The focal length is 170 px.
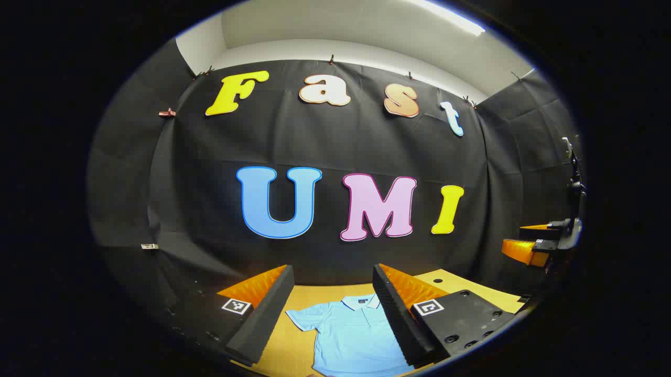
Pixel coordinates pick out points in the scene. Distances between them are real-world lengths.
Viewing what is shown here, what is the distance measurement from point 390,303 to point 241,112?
85.1cm

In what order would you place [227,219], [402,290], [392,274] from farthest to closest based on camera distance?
1. [227,219]
2. [392,274]
3. [402,290]

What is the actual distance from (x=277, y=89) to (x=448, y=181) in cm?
101.1

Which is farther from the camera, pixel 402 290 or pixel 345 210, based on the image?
pixel 345 210

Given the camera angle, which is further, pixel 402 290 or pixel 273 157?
pixel 273 157

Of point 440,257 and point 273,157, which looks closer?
point 273,157

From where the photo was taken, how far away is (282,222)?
2.021 feet

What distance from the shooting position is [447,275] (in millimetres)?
692

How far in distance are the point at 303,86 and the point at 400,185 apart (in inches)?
27.76

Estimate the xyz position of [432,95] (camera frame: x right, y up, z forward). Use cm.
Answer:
(61.0, 69.5, 75.2)

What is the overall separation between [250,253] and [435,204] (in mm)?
913

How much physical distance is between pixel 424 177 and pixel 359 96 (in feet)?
1.795

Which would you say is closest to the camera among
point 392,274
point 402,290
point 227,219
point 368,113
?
point 402,290

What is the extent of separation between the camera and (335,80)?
0.682m

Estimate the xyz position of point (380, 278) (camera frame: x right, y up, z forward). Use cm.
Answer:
(3.7, -7.9, 11.7)

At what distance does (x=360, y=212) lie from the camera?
670 millimetres

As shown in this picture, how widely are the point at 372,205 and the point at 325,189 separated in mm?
207

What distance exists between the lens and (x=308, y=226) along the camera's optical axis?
63.8 cm

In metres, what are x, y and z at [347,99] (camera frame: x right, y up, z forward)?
(0.057, 0.505, 0.681)

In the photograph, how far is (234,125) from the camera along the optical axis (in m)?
0.588

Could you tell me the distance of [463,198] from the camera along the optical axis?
29.37 inches

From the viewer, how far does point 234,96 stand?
1.935 feet

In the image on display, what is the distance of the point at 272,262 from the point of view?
25.74 inches
